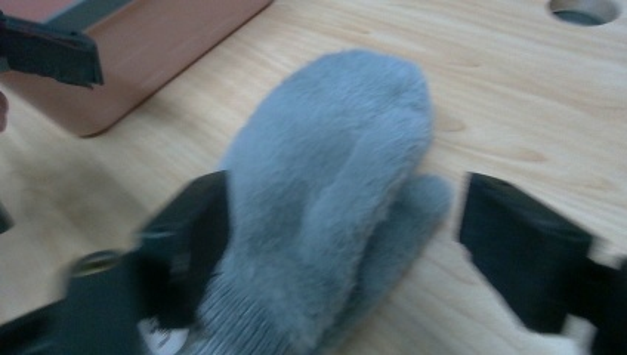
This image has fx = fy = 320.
<question>i need the depth for point (259, 312)</question>
<answer>145 millimetres from the camera.</answer>
<question>Quick one: depth of point (275, 337)?</question>
<answer>It's about 142 millimetres away.</answer>
<question>From this vantage point, how far off is point (289, 15)?</question>
<answer>318 millimetres or so.</answer>
<question>Which sits further from the lens, point (59, 77) or point (479, 59)?</question>
<answer>It would be point (479, 59).</answer>
<question>Could you estimate how far point (478, 117) is from the camera?</question>
<answer>Point (478, 117) sits about 220 millimetres away.</answer>
<question>Estimate depth: point (85, 227).</question>
<answer>Looks like 217 millimetres.</answer>
<question>Not the pixel distance, the real one: how far is point (289, 15) from point (259, 312)?</question>
<answer>The distance is about 282 millimetres.</answer>
